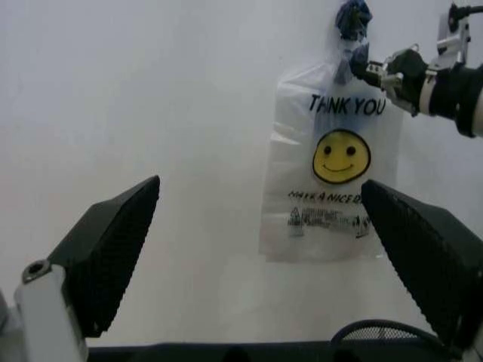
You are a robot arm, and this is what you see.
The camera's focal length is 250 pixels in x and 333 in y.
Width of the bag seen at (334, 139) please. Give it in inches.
10.9 in.

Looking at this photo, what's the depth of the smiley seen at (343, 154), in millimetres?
493 mm.

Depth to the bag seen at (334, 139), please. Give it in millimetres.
487 mm.

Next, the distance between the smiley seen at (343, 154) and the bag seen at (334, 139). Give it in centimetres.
2.9 cm.

